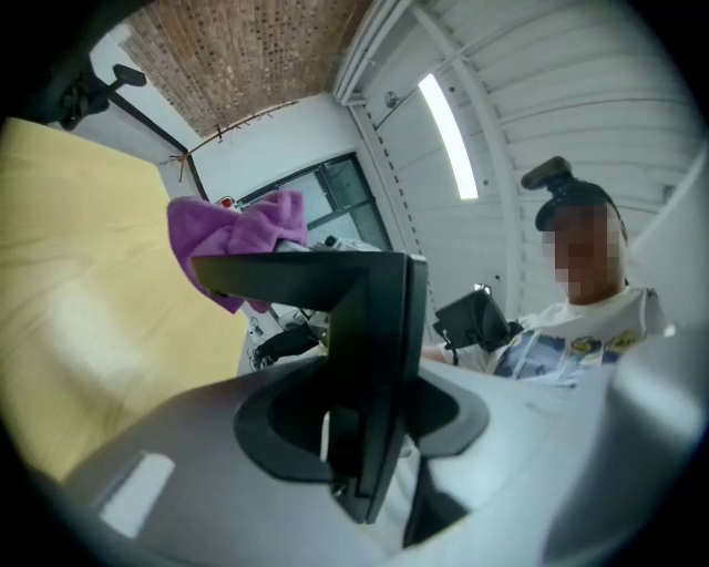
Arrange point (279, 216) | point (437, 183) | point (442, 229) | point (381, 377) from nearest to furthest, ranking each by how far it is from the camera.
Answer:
1. point (381, 377)
2. point (279, 216)
3. point (437, 183)
4. point (442, 229)

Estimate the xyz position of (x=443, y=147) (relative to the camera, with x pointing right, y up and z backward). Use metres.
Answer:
(0.959, 1.444, -1.418)

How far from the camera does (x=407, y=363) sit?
7.1 centimetres

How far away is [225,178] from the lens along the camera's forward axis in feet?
5.613

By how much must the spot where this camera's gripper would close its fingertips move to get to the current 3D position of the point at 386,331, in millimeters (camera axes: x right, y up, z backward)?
(6, 30, 38)

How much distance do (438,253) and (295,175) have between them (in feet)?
8.426

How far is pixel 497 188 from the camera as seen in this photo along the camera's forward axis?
1.170 m

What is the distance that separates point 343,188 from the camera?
264.4 cm

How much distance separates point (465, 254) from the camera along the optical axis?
197.8 cm

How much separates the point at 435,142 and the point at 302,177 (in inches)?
77.83

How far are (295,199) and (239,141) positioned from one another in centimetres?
281.7

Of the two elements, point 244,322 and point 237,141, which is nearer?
point 244,322

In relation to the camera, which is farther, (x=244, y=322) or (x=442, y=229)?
(x=442, y=229)

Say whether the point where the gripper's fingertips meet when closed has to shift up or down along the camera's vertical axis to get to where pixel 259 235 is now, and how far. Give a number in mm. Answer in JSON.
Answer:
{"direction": "up", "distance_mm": 93}

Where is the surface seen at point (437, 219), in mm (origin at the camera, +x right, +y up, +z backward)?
(1144, 845, -2145)

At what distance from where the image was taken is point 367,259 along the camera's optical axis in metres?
0.073

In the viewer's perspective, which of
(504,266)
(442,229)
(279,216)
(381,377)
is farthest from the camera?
(442,229)

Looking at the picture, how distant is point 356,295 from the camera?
0.073 meters

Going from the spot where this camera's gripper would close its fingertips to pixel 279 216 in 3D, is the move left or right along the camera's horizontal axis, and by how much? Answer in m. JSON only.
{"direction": "left", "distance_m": 0.079}

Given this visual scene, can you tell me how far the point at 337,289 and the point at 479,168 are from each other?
1990 millimetres

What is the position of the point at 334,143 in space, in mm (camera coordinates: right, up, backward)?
(-333, 2083, -2120)

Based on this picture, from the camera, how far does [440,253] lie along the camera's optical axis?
244.1cm

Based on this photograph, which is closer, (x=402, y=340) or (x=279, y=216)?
(x=402, y=340)

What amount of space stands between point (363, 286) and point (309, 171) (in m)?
2.966

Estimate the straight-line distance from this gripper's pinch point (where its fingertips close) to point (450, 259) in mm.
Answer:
2637

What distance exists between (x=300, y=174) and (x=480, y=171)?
242.1 cm

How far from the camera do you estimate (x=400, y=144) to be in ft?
6.268
